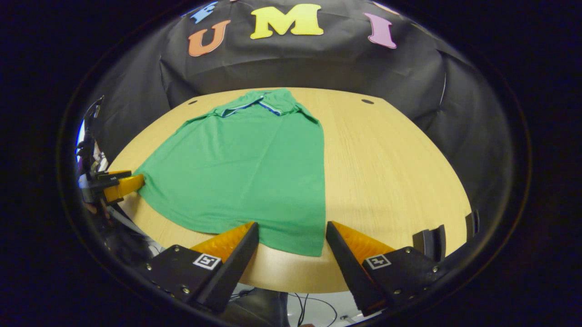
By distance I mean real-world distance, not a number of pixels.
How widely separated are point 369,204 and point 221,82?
2.874 feet

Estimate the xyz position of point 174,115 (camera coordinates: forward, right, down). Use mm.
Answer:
(441, -511, -254)

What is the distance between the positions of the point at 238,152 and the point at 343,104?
1.276 ft

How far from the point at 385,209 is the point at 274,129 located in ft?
0.834

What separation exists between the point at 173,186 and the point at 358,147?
13.13 inches

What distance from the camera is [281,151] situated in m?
0.240

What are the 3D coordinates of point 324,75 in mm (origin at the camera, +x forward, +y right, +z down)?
(549, 155, -492)

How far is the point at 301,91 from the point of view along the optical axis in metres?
0.525

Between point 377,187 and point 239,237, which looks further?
point 377,187

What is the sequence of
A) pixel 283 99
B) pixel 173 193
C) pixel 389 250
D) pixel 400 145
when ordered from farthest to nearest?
pixel 283 99, pixel 400 145, pixel 173 193, pixel 389 250

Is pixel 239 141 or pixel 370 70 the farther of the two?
pixel 370 70

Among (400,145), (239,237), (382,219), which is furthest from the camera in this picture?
(400,145)

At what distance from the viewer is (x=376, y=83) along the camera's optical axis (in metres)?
0.516

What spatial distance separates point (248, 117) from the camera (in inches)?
13.12

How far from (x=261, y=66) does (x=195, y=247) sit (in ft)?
2.558

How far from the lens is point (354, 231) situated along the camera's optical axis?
0.371 feet

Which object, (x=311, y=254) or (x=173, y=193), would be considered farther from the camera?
(x=173, y=193)

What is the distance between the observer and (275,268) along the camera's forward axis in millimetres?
111

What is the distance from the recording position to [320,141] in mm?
259

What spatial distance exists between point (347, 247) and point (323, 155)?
0.549 feet

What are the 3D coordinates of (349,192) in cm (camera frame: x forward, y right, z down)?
(17.7, 7.4, 3.8)

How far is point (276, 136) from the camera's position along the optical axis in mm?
271

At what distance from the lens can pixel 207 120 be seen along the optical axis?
0.331 metres
